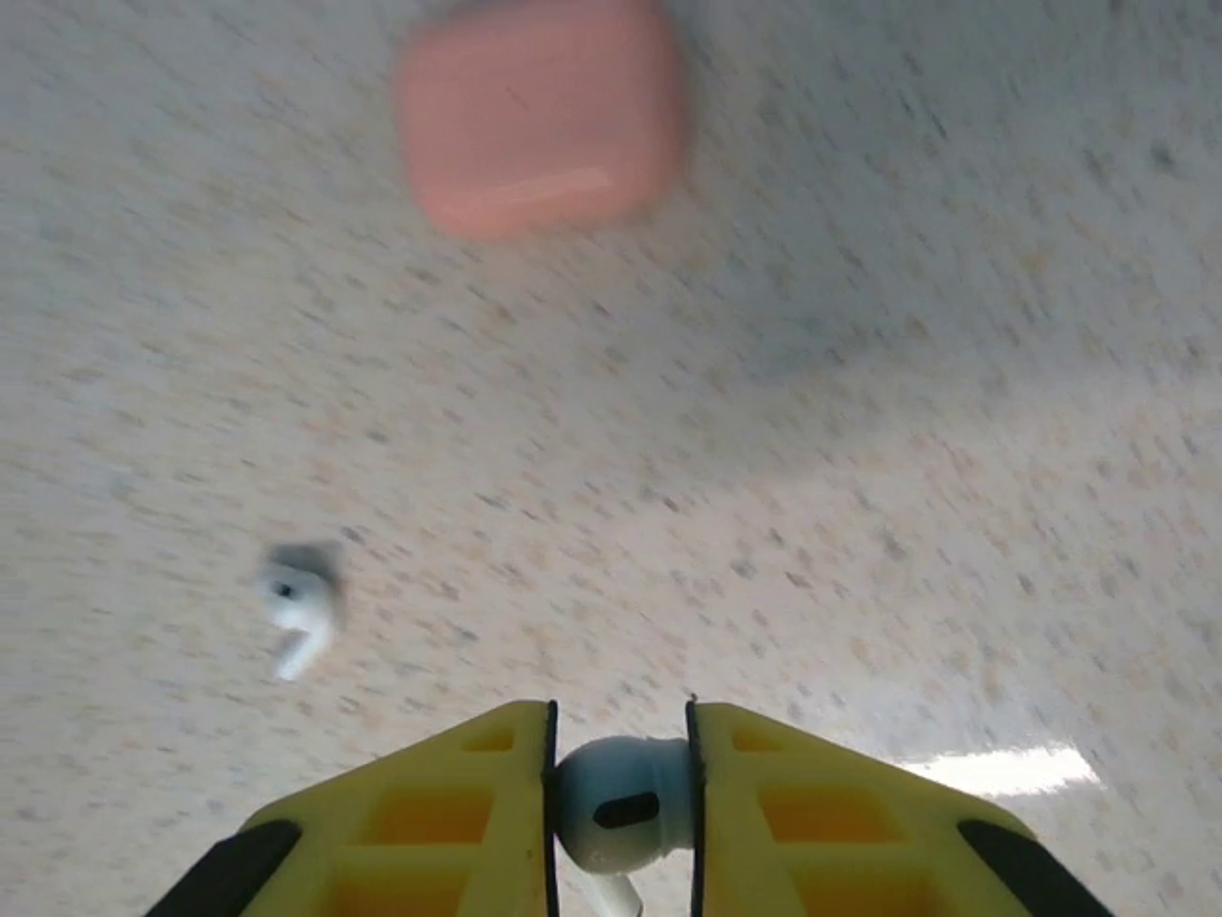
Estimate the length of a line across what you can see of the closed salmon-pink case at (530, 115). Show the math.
True size ≈ 5.8 cm
Edges: (400, 134), (686, 94)
Size in the image = sqrt((686 - 400)^2 + (134 - 94)^2) = 289 px
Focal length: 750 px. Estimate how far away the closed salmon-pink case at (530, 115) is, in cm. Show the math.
Distance from the camera = focal length * true size / size in the image = 750 * 5.8 / 289 = 15.1 cm
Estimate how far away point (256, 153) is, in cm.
18.2
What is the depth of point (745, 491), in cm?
16.2
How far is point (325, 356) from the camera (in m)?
0.184
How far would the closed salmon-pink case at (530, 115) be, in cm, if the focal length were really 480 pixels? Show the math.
Distance from the camera = focal length * true size / size in the image = 480 * 5.8 / 289 = 9.6 cm
